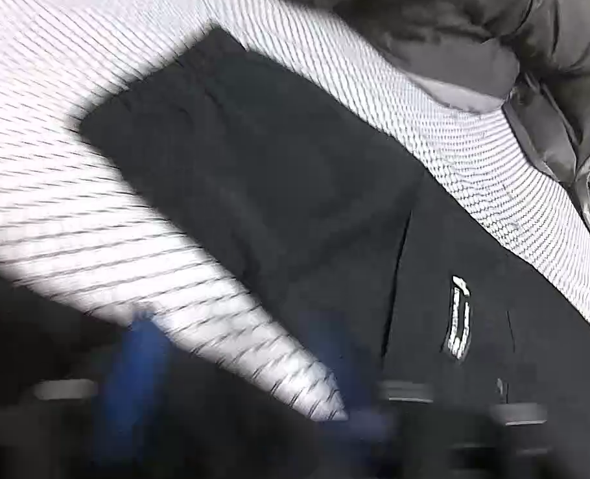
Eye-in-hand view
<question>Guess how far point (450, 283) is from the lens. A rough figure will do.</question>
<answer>That's 288 mm.</answer>
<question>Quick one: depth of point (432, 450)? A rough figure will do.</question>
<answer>Roughly 67 mm.</answer>
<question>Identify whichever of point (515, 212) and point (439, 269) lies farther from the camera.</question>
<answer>Point (515, 212) is further away.</answer>
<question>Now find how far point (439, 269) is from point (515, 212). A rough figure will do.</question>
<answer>Just about 218 mm.</answer>
